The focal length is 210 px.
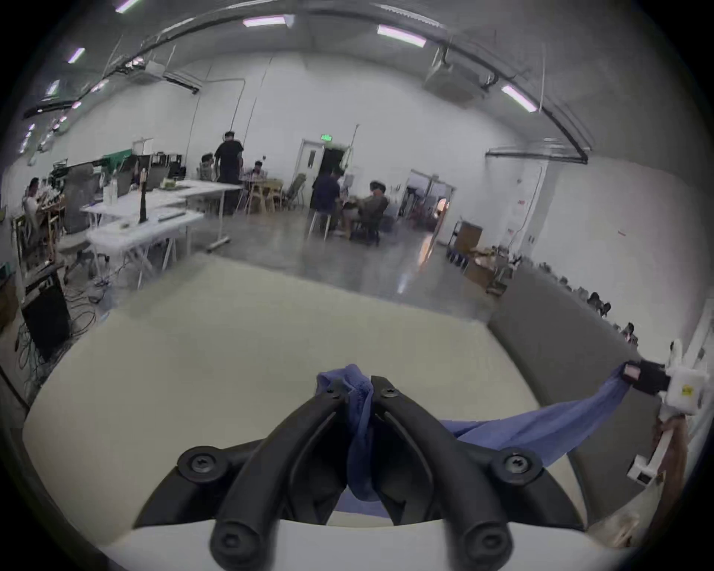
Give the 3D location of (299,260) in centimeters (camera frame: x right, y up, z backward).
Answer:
(-75.7, 34.4, -268.9)

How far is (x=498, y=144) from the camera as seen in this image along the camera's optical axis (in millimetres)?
5176

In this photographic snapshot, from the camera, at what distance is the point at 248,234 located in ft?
9.69

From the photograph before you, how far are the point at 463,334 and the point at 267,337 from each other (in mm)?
1028

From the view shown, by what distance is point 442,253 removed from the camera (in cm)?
581.6

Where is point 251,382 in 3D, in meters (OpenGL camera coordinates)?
(-0.309, -0.281, -0.529)

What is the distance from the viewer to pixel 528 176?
205.20 inches

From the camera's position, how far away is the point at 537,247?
5507mm

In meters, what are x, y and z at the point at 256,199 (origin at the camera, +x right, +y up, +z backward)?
(-2.138, 1.849, -3.921)

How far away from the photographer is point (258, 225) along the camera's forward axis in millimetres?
3494

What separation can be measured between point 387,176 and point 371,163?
0.63m

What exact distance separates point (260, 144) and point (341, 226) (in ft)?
14.17

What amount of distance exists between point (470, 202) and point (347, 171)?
14.072 ft

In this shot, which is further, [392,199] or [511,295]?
[392,199]

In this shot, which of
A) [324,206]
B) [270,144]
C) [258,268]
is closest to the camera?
[258,268]

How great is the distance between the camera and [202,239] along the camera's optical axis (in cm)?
228.8

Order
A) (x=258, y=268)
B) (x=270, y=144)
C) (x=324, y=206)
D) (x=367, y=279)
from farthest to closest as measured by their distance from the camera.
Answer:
1. (x=270, y=144)
2. (x=324, y=206)
3. (x=367, y=279)
4. (x=258, y=268)

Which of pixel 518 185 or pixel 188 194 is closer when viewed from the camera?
pixel 188 194

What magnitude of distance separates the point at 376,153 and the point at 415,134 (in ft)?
4.69

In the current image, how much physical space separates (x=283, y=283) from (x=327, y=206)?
2819mm

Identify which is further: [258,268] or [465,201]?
[465,201]

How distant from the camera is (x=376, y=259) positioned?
3.60 m

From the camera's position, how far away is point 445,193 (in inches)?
244.33
